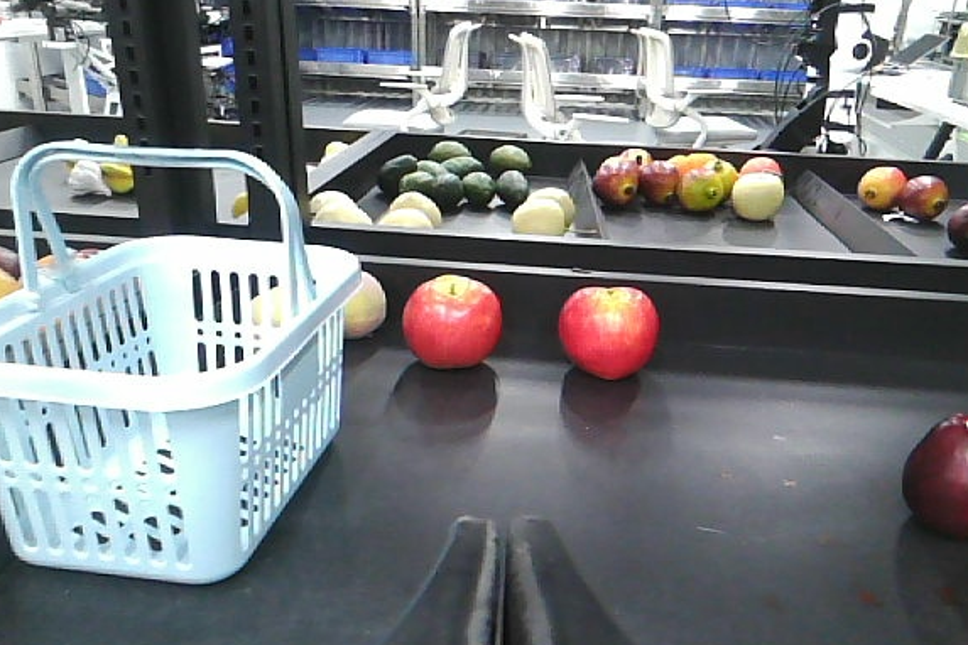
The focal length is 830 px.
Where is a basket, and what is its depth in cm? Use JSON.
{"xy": [151, 419], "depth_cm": 46.0}
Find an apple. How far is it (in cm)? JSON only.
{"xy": [450, 321], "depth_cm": 79.2}
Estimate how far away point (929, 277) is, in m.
0.978
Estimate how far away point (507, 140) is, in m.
1.661
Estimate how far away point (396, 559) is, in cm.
55.7
